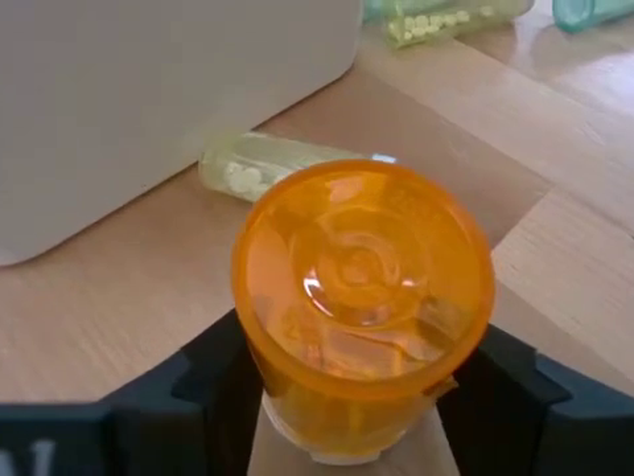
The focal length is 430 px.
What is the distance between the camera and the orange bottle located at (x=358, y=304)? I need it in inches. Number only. 2.8
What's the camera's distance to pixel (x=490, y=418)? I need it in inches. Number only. 2.9
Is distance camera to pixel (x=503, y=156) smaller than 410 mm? yes
